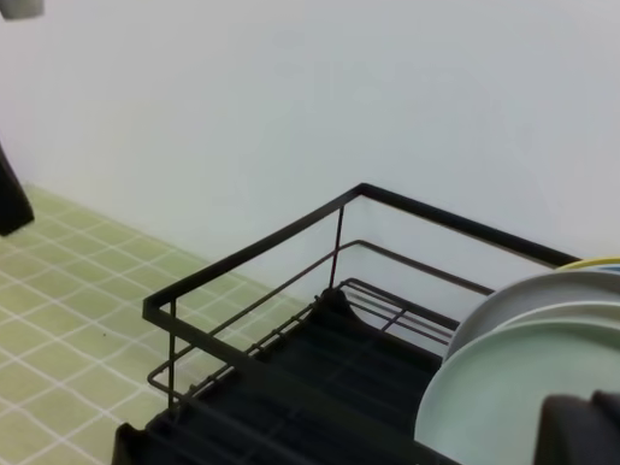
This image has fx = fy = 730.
Input: What depth would a depth sensor at the camera report for pixel 367,239?
[A] 127 cm [B] 64 cm
Output: B
Input: Any idea how far pixel 543,366 is from pixel 135,159?
[A] 47 cm [B] 24 cm
Output: A
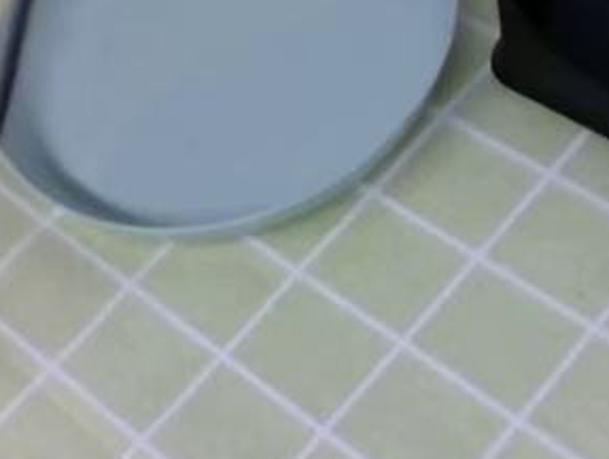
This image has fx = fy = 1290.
Input: What depth would a depth sensor at the camera report for pixel 385,22?
[A] 173 cm [B] 91 cm [C] 328 cm [D] 48 cm
Output: D
Input: Any idea how far pixel 385,22 is from pixel 221,98?
[A] 10 cm [B] 5 cm [C] 7 cm
Output: C
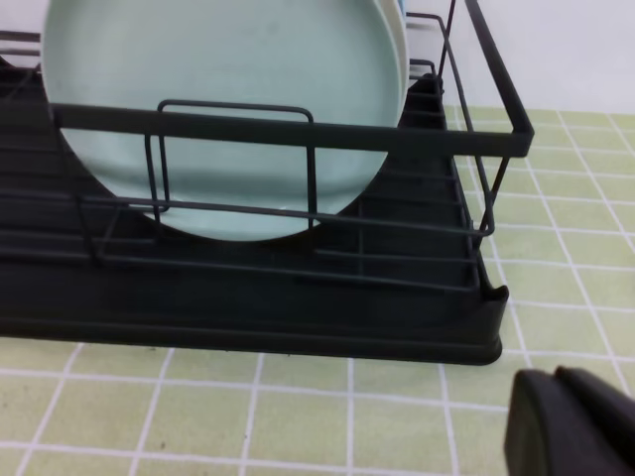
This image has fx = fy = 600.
Input: What depth would a depth sensor at the camera report for pixel 241,28?
[A] 8 cm [B] 32 cm [C] 4 cm [D] 16 cm
Output: B
Input: Any idea how far pixel 325,128 is from pixel 181,373?
[A] 31 cm [B] 14 cm [C] 6 cm
Output: B
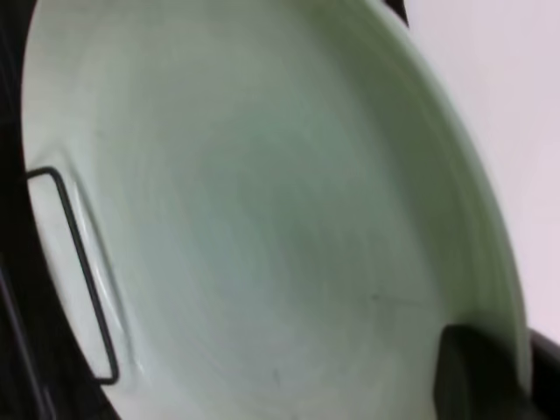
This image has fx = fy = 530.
Input: What depth would a depth sensor at the camera report for pixel 557,226?
[A] 27 cm [B] 126 cm [C] 59 cm [D] 13 cm
Output: A
Input: Any idea how far pixel 55,388 is from pixel 557,226?
[A] 54 cm [B] 28 cm
Output: B
